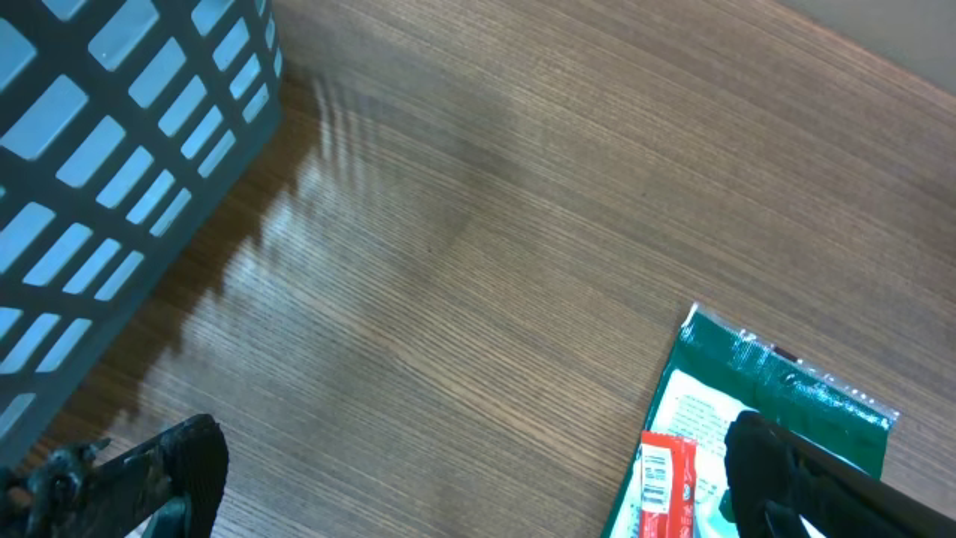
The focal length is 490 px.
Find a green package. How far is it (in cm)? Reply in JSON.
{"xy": [732, 374], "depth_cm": 29.3}
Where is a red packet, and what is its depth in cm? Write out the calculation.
Location: (668, 472)
Opposite edges: (640, 484), (694, 484)
Size in pixels = 694 - 640 = 54 px
Actual size ≈ 3.1 cm
Depth = focal length * actual size / size in pixels = 490 * 3.1 / 54 = 28.1 cm
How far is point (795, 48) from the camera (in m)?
0.370
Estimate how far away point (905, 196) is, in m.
0.345
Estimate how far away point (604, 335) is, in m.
0.295
